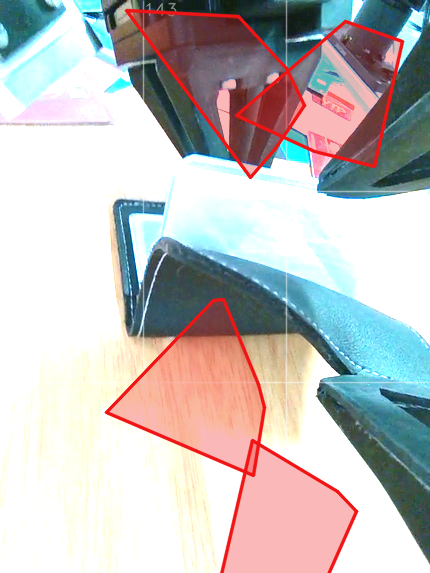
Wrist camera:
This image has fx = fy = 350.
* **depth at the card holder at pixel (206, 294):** 0.13 metres
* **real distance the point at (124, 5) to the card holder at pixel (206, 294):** 0.12 metres
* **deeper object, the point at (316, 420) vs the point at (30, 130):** the point at (30, 130)
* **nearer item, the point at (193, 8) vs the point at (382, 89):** the point at (193, 8)
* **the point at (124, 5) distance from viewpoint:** 0.14 metres
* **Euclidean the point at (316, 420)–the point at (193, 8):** 0.16 metres
